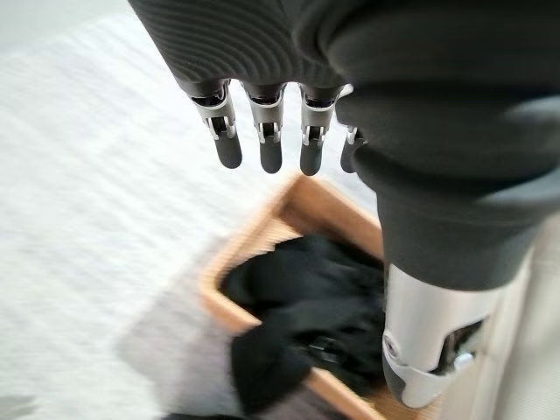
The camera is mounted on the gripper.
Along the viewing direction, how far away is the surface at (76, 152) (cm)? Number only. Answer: 65.8
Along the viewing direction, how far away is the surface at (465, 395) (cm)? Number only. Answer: 40.9
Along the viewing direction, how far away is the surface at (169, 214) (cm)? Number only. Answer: 65.3
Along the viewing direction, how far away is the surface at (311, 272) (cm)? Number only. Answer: 42.5
